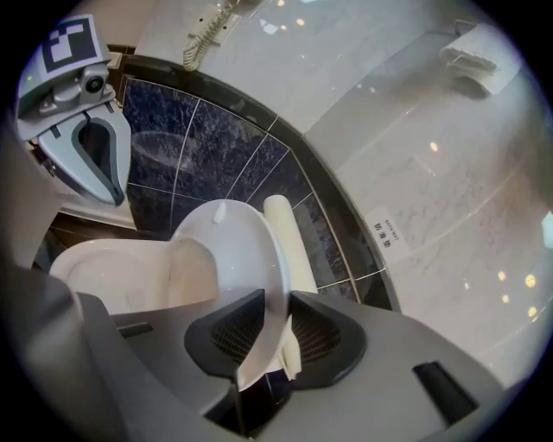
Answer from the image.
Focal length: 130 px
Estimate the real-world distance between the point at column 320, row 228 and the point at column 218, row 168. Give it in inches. Roughly 16.6 inches.
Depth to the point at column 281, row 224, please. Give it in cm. Roughly 31.7 centimetres.
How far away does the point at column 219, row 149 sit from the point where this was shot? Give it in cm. Roughly 38.4 centimetres.
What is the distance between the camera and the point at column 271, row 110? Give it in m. Roughly 0.312 metres.
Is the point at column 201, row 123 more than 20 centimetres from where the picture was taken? Yes.
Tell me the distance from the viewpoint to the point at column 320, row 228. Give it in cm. Roughly 30.4 centimetres.
